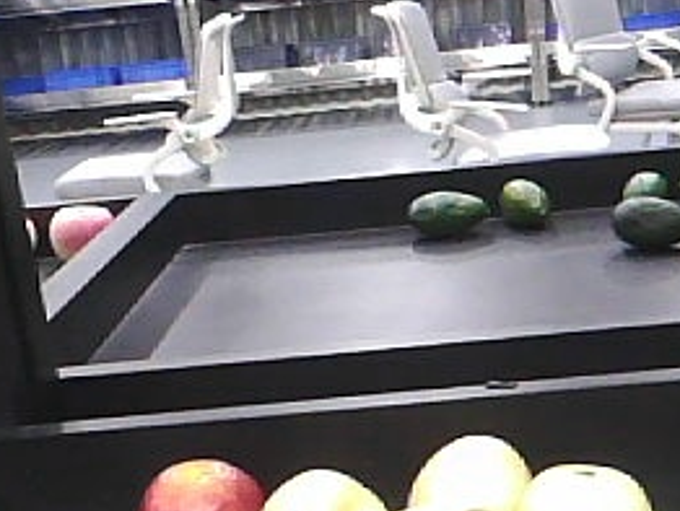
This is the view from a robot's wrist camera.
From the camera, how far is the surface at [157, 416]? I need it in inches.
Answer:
Depth: 34.5 in.
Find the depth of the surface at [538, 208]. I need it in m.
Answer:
Maybe 1.532 m.
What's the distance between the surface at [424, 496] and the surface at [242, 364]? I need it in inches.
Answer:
I get 10.3 in.
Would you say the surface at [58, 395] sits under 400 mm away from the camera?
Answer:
nope
